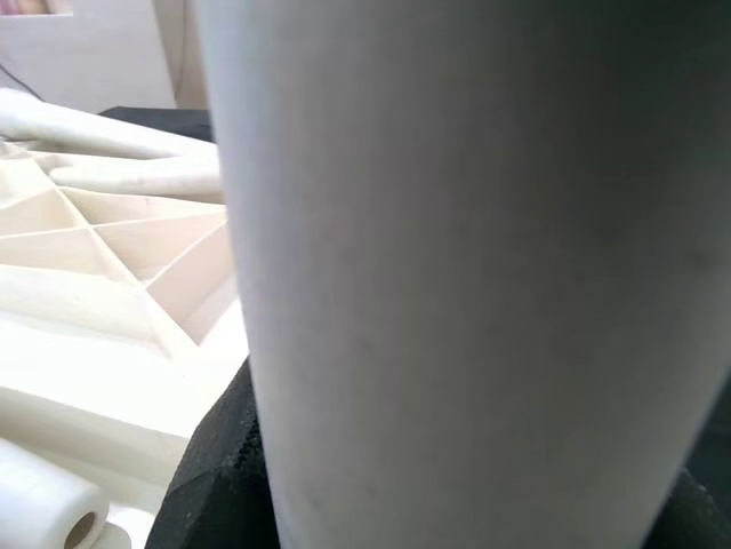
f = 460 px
<question>From where this photo was taken, how far away is pixel (595, 293)?</question>
<answer>4.5 centimetres</answer>
<question>From where this photo was taken, how far away is pixel (237, 404)?</question>
<answer>6.8 centimetres</answer>
<question>From where this photo was taken, how far away is the leg located at (480, 276)?</question>
<answer>4.7 centimetres</answer>
